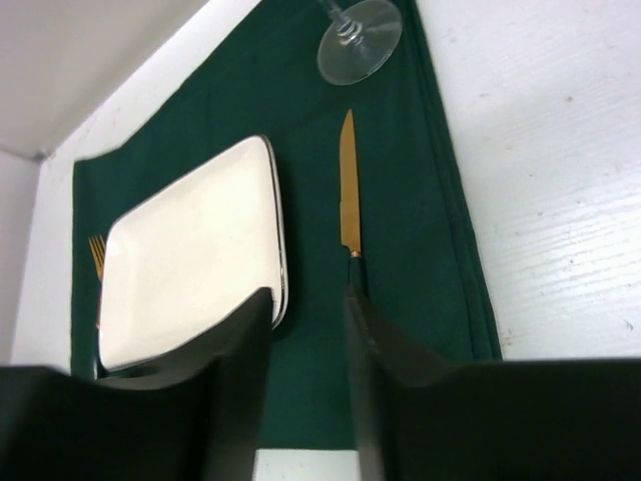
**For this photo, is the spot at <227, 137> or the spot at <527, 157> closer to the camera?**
the spot at <527, 157>

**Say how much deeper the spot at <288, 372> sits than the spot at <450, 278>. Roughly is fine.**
5 cm

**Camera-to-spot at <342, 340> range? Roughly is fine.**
25 cm

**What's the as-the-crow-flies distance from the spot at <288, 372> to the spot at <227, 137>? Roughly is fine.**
23 cm

